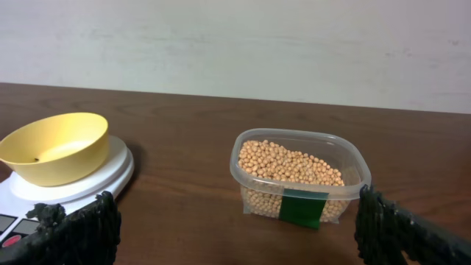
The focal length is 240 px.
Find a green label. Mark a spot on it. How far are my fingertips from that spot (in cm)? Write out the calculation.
Where the fingertips would meet: at (232, 219), depth ≈ 9.5 cm
Green label: at (299, 210), depth ≈ 26.6 cm
Ahead = object depth - fingertip depth = 26.6 - 9.5 = 17.1 cm
Right of the fingertips ≈ 7.5 cm
Down from the fingertips ≈ 5.3 cm
Straight-line distance = sqrt(ahead^2 + right^2 + down^2) = sqrt(17.1^2 + 7.5^2 + 5.3^2) = 19.4 cm
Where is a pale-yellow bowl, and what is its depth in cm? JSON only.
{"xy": [54, 150], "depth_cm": 32.2}
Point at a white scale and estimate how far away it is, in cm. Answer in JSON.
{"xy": [22, 194], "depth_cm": 27.9}
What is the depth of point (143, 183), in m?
0.344
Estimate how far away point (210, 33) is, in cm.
54.0
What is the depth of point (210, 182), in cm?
34.8
